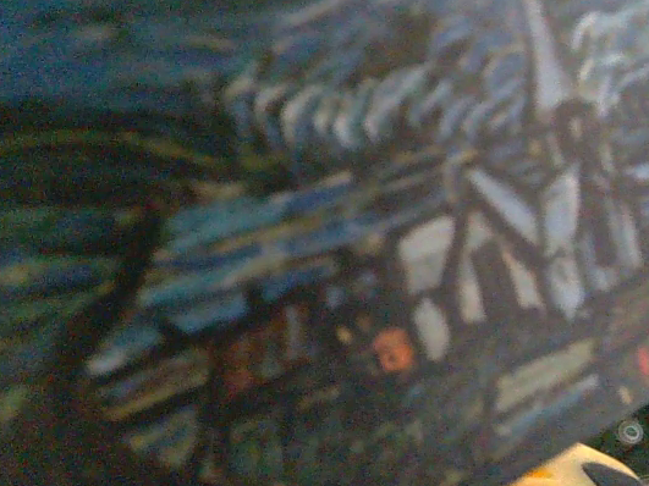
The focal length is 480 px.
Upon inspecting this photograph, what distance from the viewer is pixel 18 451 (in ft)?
0.161

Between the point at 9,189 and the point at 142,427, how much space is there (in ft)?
0.093

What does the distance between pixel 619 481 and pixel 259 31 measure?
2.73 inches

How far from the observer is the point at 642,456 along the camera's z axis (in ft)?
0.508

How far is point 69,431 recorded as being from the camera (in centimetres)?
5.0

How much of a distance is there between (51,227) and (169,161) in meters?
0.014

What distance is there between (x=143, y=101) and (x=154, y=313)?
2.2 cm

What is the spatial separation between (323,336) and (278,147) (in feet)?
0.072

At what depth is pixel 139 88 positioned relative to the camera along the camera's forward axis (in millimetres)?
49

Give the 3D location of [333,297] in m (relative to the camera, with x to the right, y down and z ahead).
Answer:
(0.001, 0.006, 0.055)

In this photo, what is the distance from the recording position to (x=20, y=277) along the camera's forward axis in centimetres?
4.9

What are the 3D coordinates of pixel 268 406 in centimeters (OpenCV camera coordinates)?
(-0.6, 1.8, 5.4)

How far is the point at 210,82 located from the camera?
0.050 metres

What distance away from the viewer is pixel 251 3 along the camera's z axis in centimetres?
5.0

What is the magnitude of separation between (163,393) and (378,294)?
26 mm

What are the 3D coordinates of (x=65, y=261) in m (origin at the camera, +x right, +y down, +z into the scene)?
(-0.027, 0.002, 0.049)

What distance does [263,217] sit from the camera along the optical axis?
0.173ft

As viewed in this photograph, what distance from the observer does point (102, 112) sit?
0.161 ft
